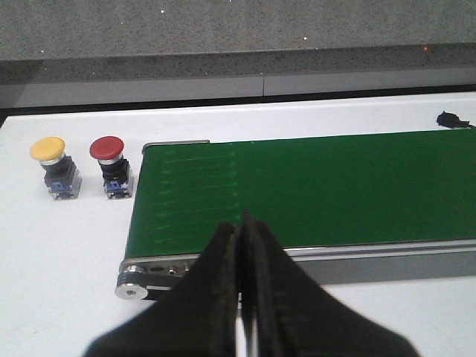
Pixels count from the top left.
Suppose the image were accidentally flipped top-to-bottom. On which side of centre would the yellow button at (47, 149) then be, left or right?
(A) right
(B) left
(B)
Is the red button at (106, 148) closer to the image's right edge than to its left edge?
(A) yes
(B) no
(B)
